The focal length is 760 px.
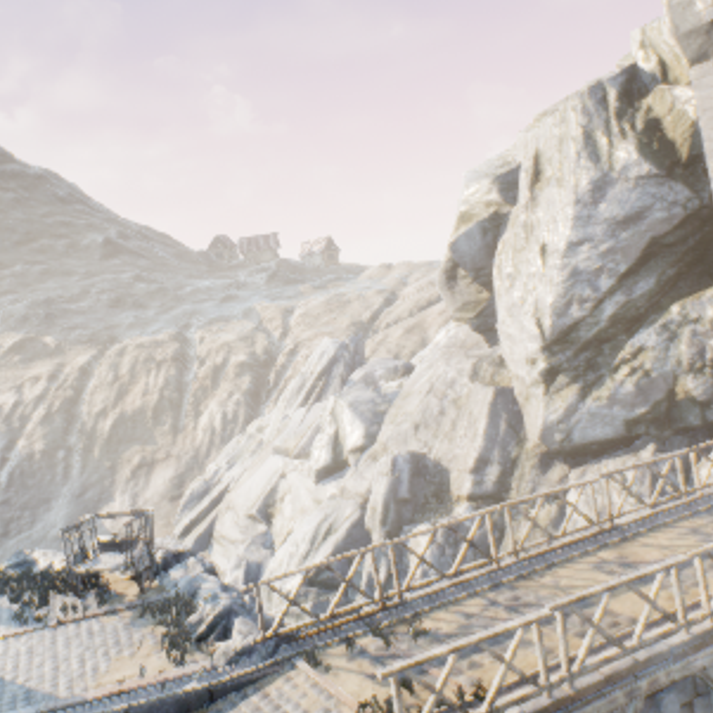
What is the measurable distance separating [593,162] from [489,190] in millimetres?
8554

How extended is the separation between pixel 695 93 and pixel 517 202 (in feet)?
39.9

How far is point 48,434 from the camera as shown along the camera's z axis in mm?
59016

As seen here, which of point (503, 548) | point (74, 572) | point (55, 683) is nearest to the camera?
point (55, 683)

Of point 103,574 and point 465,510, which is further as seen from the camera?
point 465,510

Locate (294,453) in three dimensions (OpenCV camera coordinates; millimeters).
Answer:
(-4023, 5590, 46869)

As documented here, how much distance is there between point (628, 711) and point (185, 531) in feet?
128

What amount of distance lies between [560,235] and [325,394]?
73.0 ft

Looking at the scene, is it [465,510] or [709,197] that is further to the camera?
[465,510]

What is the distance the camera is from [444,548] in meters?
34.3

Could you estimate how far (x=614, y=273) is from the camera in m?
29.7

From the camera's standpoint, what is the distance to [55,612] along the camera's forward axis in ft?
57.6

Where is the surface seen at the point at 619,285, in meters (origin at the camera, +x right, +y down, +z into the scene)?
(9.36, -2.85, 29.81)

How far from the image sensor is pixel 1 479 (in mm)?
54287

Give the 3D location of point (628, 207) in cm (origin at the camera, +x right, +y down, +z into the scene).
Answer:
(961, -562, 2908)

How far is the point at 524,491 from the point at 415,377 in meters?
11.2

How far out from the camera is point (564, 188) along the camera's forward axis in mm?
31083

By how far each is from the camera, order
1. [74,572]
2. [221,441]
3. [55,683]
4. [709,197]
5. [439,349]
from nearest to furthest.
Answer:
[55,683], [74,572], [709,197], [439,349], [221,441]

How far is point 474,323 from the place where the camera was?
40.4m

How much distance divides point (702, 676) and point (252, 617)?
7744mm

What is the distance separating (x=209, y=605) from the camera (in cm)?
1623

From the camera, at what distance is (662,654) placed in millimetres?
13545
